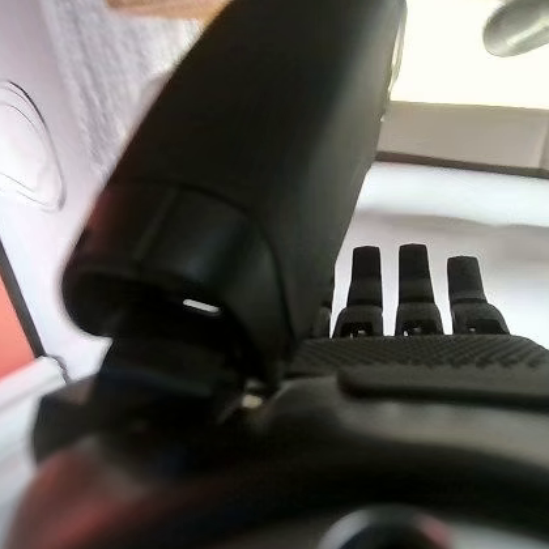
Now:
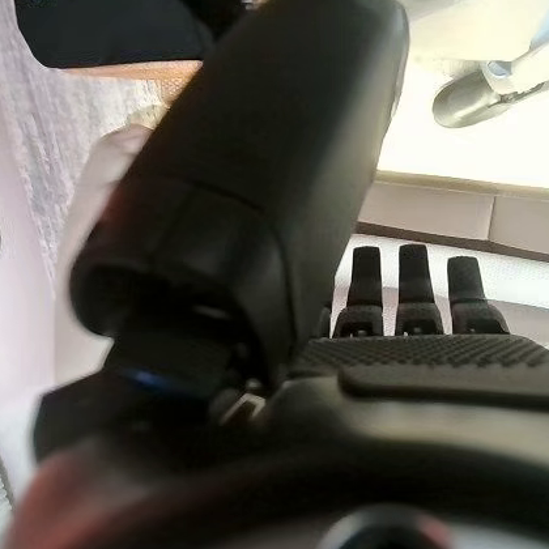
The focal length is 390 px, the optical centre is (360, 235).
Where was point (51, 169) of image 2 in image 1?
[106, 120]
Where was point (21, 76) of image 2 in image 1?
[74, 28]
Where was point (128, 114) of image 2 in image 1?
[174, 60]
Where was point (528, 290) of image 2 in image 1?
out of view
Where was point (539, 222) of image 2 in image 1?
out of view
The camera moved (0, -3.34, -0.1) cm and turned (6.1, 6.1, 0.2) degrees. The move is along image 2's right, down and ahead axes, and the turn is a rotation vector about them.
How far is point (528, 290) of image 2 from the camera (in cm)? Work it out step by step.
Match in image 1: out of view, so can't triangulate
Depth by eye ~ 40.0 cm
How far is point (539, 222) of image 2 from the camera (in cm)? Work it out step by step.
Match in image 1: out of view, so can't triangulate
Depth by eye ~ 47.2 cm
